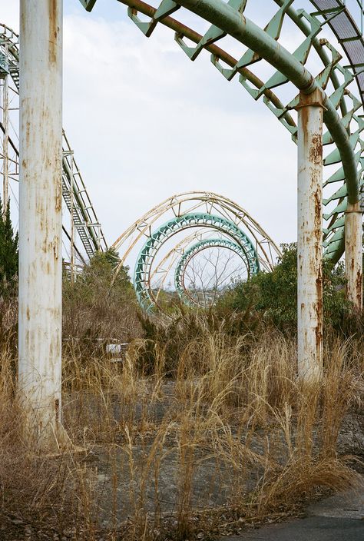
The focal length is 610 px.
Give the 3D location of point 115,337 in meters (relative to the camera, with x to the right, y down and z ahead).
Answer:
(-1.22, 1.24, 11.28)

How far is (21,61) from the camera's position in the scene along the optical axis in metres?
4.42

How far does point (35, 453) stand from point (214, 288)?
621 centimetres

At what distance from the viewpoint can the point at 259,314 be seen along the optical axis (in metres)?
9.60

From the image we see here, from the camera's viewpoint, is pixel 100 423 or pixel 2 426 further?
pixel 100 423

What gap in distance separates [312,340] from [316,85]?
10.1 ft

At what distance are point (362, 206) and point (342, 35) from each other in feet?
13.9

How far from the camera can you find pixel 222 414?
5340 mm

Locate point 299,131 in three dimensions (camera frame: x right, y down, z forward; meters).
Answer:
(1.44, -1.70, 7.50)

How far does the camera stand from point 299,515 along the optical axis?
3693mm

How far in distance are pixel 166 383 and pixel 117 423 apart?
312 centimetres

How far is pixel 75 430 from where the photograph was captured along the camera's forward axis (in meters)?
4.61

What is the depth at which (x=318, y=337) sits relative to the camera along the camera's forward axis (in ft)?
23.8

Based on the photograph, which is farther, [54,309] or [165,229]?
[165,229]

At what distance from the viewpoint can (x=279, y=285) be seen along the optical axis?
10.3 metres

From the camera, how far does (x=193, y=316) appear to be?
29.7ft

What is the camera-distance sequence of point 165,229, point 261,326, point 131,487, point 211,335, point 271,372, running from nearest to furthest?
point 131,487 < point 271,372 < point 211,335 < point 261,326 < point 165,229

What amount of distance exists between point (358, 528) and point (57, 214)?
286cm

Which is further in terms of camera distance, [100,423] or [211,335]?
[211,335]

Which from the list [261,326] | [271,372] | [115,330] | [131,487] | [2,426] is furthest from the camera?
[115,330]

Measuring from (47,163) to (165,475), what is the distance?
7.62 ft

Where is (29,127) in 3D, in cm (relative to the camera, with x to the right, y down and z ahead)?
(-109, -102, 439)

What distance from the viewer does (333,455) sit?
14.7 feet
